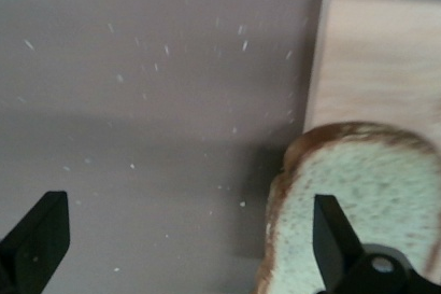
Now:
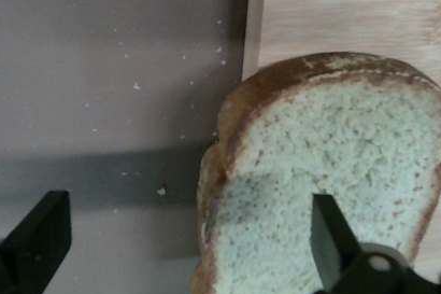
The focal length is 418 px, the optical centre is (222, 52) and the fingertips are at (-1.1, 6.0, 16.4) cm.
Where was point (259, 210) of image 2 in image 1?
[306, 221]
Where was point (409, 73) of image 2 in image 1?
[416, 141]
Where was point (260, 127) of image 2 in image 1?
[310, 164]
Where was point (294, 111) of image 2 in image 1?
[332, 156]
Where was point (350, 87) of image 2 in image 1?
[371, 145]
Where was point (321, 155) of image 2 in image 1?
[350, 189]
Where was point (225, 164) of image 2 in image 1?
[286, 185]
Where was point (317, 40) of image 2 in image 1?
[354, 113]
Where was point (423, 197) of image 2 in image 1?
[431, 235]
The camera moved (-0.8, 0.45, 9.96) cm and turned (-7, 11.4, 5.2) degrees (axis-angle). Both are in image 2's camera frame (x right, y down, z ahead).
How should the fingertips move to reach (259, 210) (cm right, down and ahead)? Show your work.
In image 1: (306, 221)
Lens distortion: small
With the camera's turn undone = (306, 221) rotated by (7, -11.4, -5.2) degrees = (232, 157)
Disparity in y = 157 - 210 = -53 px
Pixels from centre = 157 - 52 = 105 px
Depth = (focal length · move down - pixels from centre · move ahead) / disparity = (418 · 0.45 - 105 · 9.96) / (-53) = (188.1 - 1045.8) / (-53) = -857.7 / (-53) = 16.2 cm
Right of the camera = (x - centre x) · depth / focal length = (259 - 222) · 16.2 / 418 = 1.4 cm
Down from the camera = (y - centre y) · depth / focal length = (210 - 52) · 16.2 / 418 = 6.1 cm
From the fingertips = (right, down, depth) - fingertips = (1.4, 6.1, 16.2) - (-1.1, 6.0, 16.4) = (2.5, 0.1, -0.2) cm
Between the fingers? maybe
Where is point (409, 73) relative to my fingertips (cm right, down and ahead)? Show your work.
In image 1: (416, 141)
Lens distortion: small
With the camera's turn undone = (416, 141) rotated by (7, -11.4, -5.2) degrees = (325, 72)
Disparity in x = 325 - 409 = -84 px
Pixels from centre = 325 - 222 = 103 px
Depth = (focal length · move right - pixels from centre · move ahead) / disparity = (418 · (-0.8) - 103 · 9.96) / (-84) = (-334.4 - 1025.88) / (-84) = -1360.28 / (-84) = 16.2 cm
Right of the camera = (x - centre x) · depth / focal length = (409 - 222) · 16.2 / 418 = 7.2 cm
Down from the camera = (y - centre y) · depth / focal length = (73 - 52) · 16.2 / 418 = 0.8 cm
From the fingertips = (right, down, depth) - fingertips = (7.2, 0.8, 16.2) - (-1.1, 6.0, 16.4) = (8.3, -5.2, -0.2) cm
Between the fingers? no
